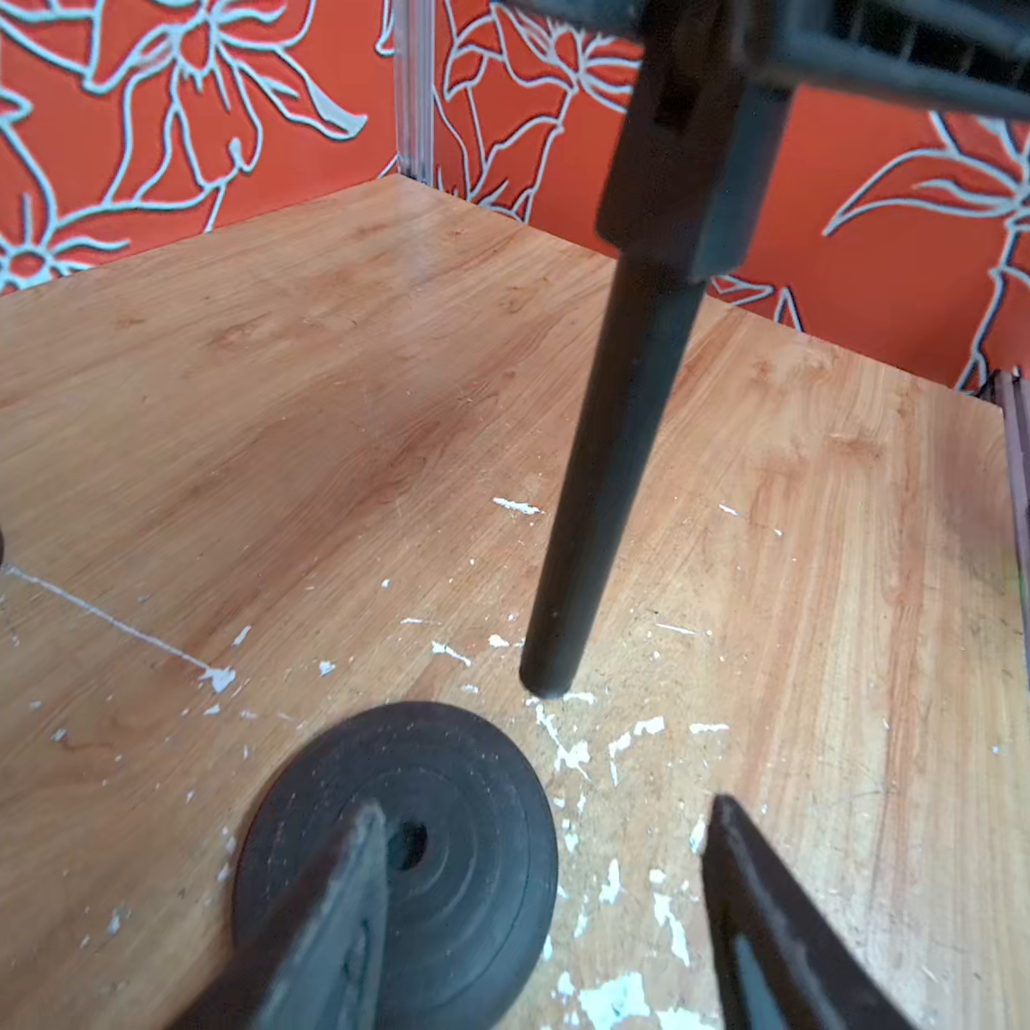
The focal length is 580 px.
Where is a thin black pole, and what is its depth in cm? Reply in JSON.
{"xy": [656, 298], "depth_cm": 9.5}
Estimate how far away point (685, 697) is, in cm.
28.2
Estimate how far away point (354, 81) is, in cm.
66.8
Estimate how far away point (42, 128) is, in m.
0.438
